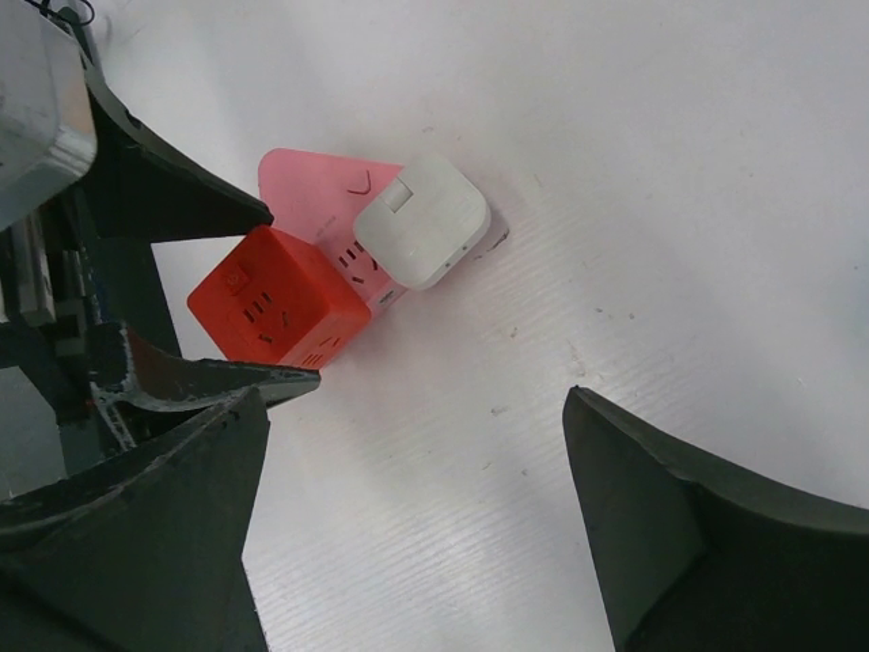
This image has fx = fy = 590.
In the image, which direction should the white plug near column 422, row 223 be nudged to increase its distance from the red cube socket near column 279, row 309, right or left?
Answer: Right
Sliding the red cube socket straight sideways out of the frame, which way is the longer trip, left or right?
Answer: Right
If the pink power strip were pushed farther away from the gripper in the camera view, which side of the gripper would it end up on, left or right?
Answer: Left
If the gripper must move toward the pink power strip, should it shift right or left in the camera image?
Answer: Left
